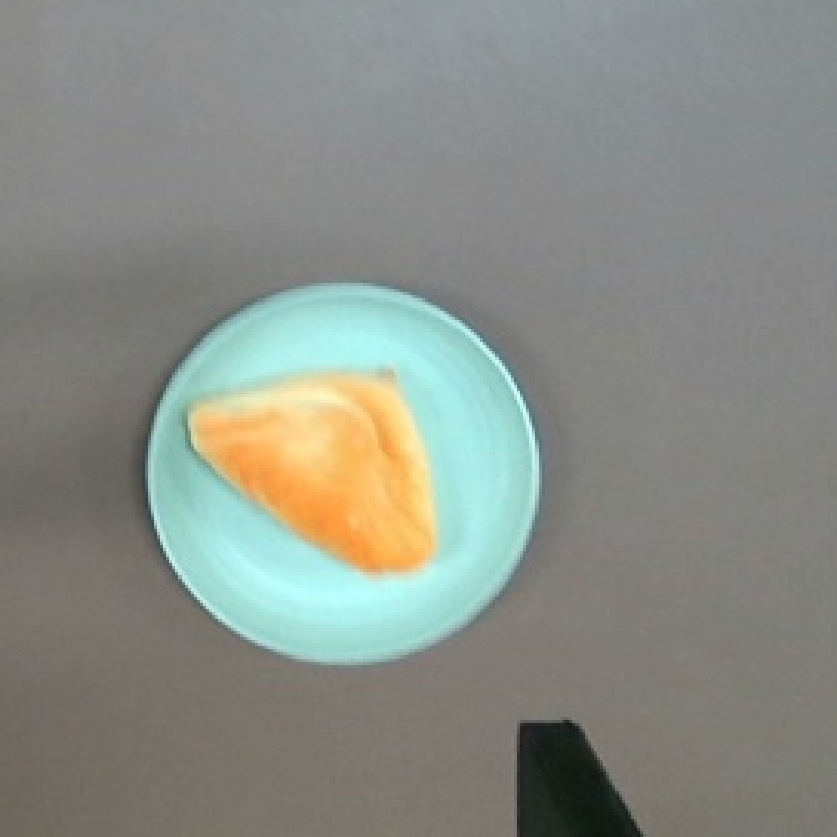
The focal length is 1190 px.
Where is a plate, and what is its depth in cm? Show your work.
Pixel: (284, 595)
Opposite edges: (149, 473), (536, 473)
Size in the image = 536 − 149 = 387 px
True size ≈ 20.1 cm
Depth = focal length × true size / size in the image = 1190 × 20.1 / 387 = 61.8 cm
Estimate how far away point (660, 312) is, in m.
0.615
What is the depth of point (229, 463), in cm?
60.1
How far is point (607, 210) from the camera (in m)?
0.606
